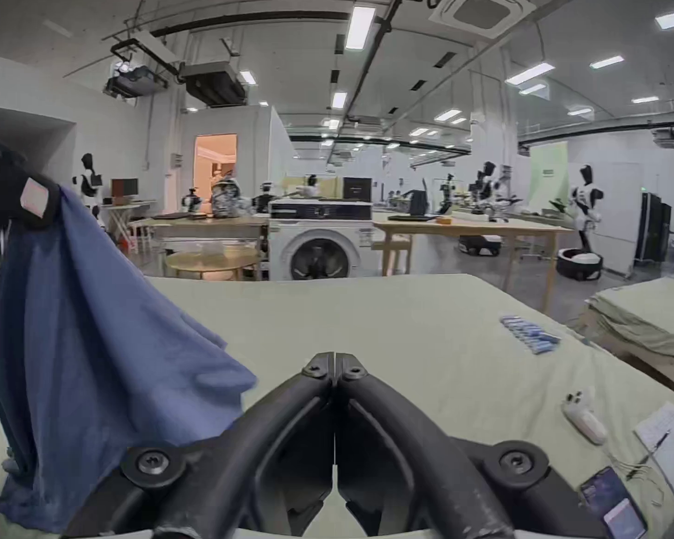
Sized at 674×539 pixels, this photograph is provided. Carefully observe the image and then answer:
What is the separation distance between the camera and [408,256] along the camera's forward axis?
2661 mm

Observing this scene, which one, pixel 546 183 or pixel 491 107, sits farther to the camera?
pixel 491 107

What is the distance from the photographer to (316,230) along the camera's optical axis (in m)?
1.45

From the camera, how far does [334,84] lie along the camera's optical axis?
24.637 feet

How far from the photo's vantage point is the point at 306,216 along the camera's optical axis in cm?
142.4

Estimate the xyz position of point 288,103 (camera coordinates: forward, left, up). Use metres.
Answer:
(7.566, 1.649, 5.556)

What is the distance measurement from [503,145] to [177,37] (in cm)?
852.6

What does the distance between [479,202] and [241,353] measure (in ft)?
14.88

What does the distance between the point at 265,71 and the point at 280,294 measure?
8996mm

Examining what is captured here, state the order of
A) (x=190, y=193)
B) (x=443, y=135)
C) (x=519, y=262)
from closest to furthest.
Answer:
(x=190, y=193), (x=519, y=262), (x=443, y=135)

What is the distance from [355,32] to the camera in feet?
9.31

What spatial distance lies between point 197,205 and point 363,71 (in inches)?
176.93

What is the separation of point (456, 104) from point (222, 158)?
22.948ft

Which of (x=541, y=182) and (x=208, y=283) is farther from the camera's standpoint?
(x=541, y=182)

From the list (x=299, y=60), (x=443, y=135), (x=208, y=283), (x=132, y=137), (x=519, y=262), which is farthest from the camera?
(x=443, y=135)

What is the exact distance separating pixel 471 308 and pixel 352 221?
0.87 m

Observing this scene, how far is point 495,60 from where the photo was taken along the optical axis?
15.098 feet

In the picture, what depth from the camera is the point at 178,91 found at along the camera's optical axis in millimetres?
4587

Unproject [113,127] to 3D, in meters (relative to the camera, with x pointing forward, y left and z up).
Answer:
(3.604, 4.742, 2.815)

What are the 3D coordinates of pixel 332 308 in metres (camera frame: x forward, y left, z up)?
(0.782, 0.012, -0.118)

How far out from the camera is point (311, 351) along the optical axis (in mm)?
569

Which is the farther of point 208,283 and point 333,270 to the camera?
point 333,270

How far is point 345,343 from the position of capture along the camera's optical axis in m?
0.60
